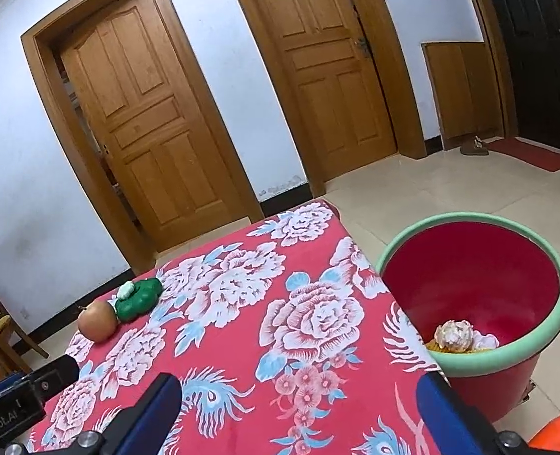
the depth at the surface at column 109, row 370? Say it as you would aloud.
thirty-five centimetres
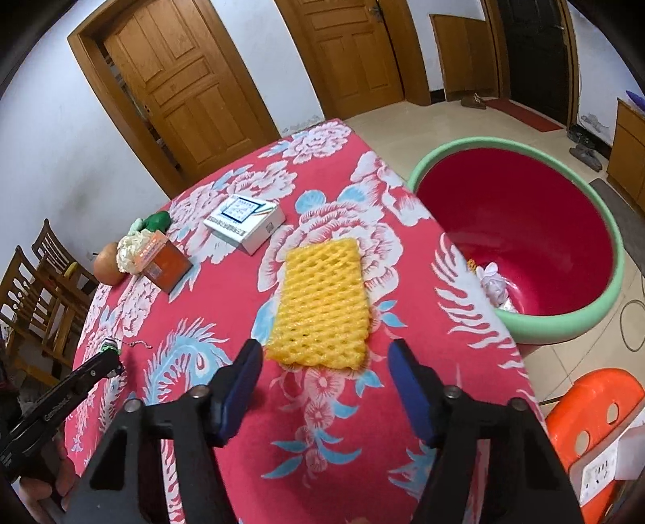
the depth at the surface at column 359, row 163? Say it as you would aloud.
twenty-five centimetres
